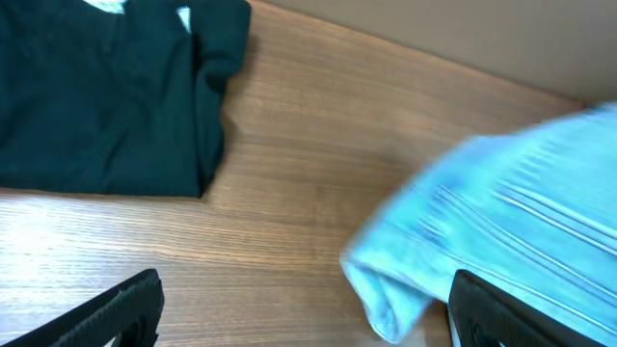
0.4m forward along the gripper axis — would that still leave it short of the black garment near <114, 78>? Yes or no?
No.
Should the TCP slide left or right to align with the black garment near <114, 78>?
For the black garment near <114, 78>, it's left.
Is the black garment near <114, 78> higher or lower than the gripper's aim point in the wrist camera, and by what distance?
You need 0.020m up.
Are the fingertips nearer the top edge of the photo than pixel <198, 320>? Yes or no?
Yes.
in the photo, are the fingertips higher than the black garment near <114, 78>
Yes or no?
No.
